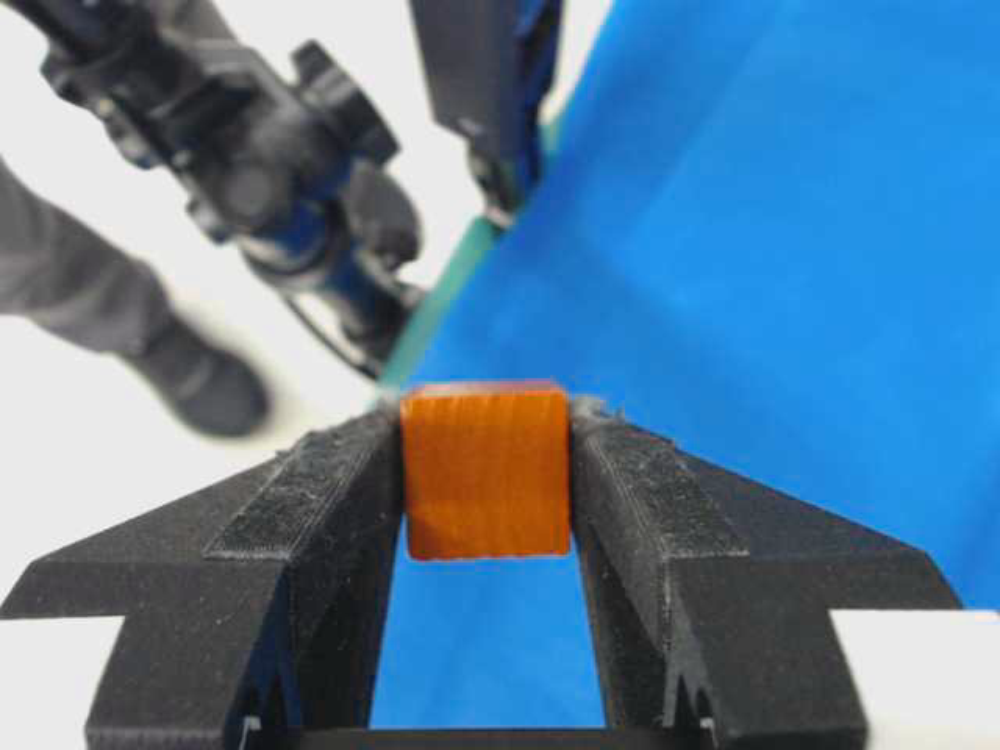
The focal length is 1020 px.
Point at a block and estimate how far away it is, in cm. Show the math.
Pixel: (485, 469)
Edges: (403, 473), (569, 468)
Size in the image = √((569 - 403)² + (473 - 468)²) = 166 px
Real size ≈ 2.5 cm
Distance from the camera = focal length × real size / size in the image = 1020 × 2.5 / 166 = 15.4 cm
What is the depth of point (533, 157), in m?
0.362
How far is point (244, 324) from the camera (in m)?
1.391
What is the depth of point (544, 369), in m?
0.421
